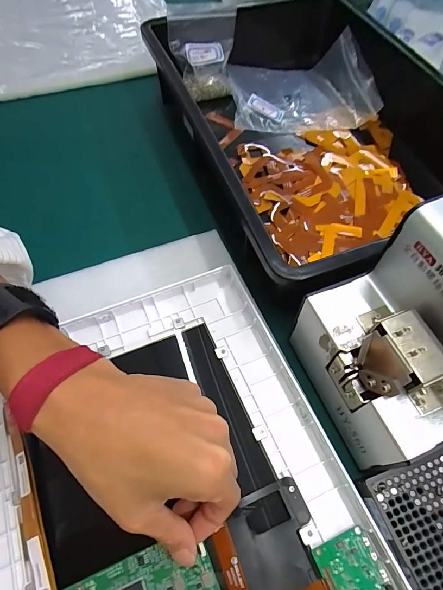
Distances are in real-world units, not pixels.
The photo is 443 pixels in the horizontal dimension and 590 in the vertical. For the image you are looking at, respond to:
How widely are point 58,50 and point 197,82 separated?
239 millimetres

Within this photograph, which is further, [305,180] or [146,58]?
[146,58]

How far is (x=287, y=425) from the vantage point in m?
0.265

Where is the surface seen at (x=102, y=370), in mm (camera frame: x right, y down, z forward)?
(-71, 46, 200)

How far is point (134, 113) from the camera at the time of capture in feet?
1.872

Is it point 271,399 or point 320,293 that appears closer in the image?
point 320,293

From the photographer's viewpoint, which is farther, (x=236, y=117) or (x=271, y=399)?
(x=236, y=117)

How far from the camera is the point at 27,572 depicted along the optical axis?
21.0 centimetres

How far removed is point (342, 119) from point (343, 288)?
33.8cm

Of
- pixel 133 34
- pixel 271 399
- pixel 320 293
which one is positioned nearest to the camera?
pixel 320 293

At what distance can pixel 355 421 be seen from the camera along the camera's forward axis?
0.235 metres

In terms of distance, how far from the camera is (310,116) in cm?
49.0

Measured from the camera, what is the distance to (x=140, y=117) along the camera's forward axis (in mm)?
578

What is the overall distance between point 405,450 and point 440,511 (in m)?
0.088

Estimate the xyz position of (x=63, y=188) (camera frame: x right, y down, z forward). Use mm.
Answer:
(-303, -199, 671)

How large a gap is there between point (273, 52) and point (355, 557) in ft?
2.084

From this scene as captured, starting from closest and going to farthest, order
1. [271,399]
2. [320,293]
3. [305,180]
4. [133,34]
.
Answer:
[320,293]
[271,399]
[305,180]
[133,34]

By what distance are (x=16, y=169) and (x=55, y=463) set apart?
0.499 m

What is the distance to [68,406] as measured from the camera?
0.173m

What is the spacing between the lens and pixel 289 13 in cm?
50.2

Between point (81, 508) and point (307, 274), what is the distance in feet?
1.269

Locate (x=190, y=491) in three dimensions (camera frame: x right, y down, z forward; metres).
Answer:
(-0.017, 0.107, 0.175)

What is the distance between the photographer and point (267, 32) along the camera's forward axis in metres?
0.517
